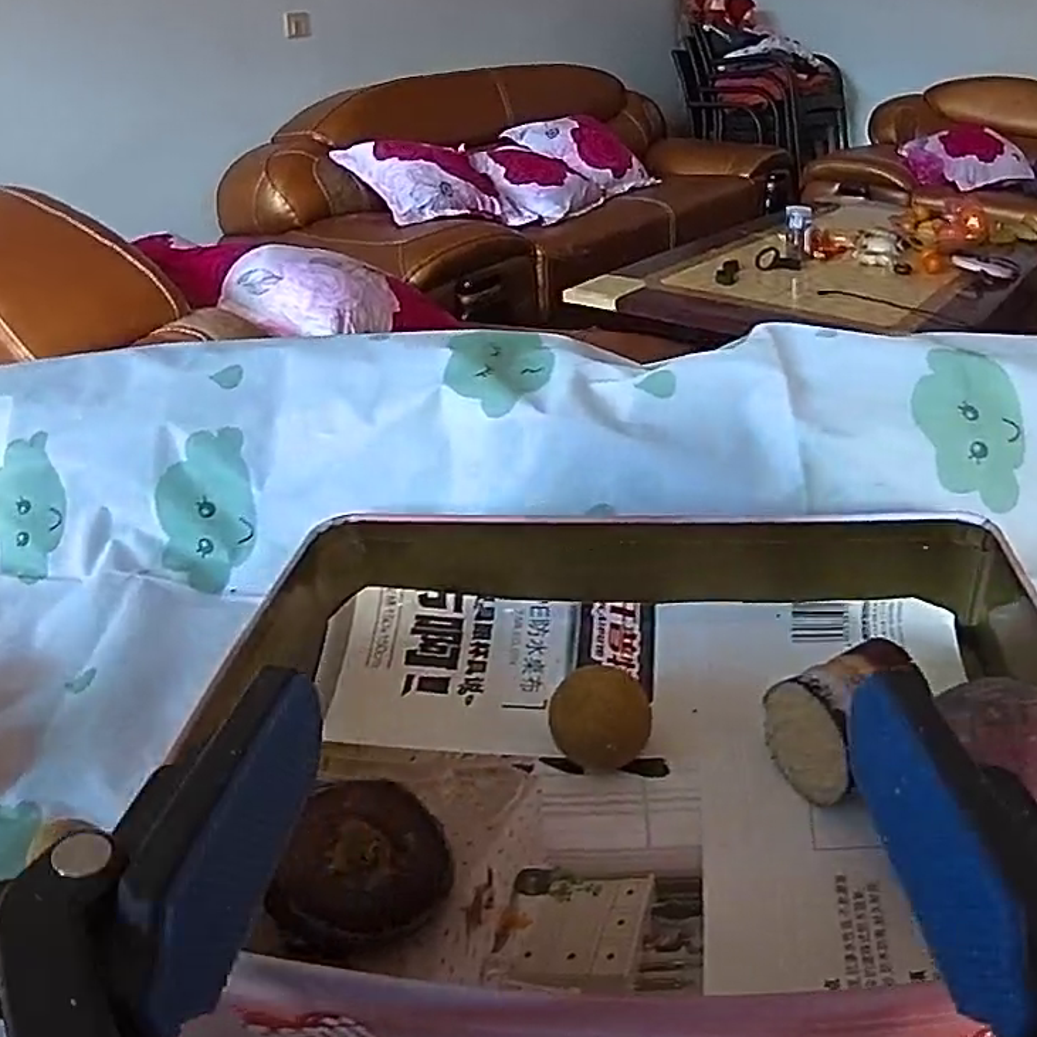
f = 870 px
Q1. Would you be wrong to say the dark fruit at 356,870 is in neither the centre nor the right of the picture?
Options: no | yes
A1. no

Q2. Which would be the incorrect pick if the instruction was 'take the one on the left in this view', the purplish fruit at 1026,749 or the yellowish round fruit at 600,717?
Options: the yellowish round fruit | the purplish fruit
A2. the purplish fruit

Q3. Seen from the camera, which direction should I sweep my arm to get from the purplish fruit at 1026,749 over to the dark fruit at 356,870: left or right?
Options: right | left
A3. left

